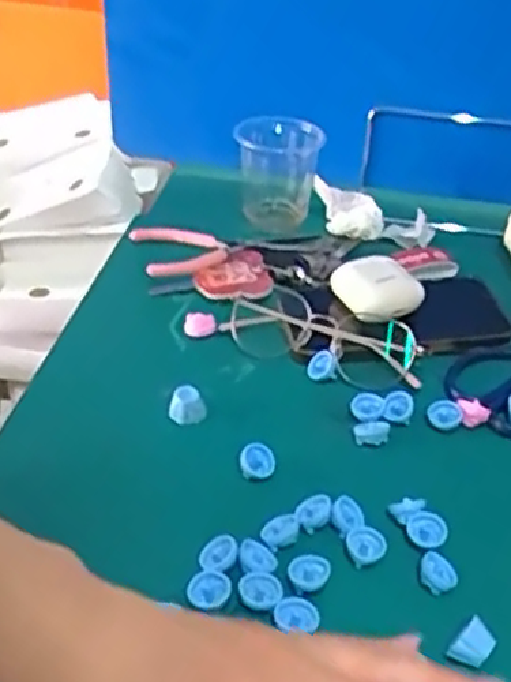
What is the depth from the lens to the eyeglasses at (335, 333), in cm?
54.7
